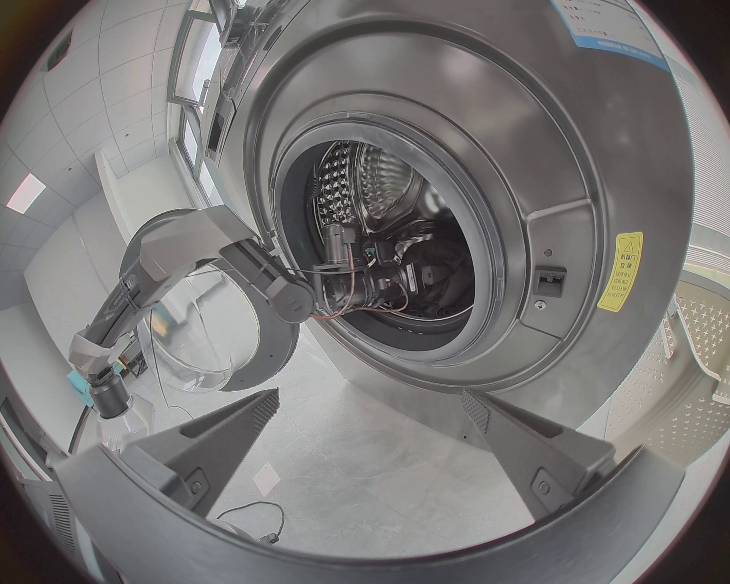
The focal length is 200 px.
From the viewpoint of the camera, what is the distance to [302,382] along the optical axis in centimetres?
73.2

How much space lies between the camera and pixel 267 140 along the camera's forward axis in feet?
0.62

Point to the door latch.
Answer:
(548, 281)

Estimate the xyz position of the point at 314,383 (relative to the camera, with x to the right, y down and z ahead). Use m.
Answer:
(-0.198, 0.356, 0.707)

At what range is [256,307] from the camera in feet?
1.18

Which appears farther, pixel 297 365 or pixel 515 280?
pixel 297 365

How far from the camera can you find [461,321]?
10.04 inches

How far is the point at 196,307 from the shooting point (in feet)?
0.91

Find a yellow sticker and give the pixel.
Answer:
(619, 272)

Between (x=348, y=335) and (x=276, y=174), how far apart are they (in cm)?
30.6

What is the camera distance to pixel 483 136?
0.276ft

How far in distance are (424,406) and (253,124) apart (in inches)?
21.64

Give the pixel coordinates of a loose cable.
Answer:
(283, 514)

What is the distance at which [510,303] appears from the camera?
5.34 inches

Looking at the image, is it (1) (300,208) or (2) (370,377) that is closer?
(1) (300,208)

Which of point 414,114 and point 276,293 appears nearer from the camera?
point 414,114

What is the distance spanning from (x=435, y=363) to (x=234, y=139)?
44.7cm

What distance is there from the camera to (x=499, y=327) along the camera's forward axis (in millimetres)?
154

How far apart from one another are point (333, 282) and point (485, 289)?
0.18 m

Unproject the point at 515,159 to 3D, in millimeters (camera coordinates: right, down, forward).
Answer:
(84, -74, 81)
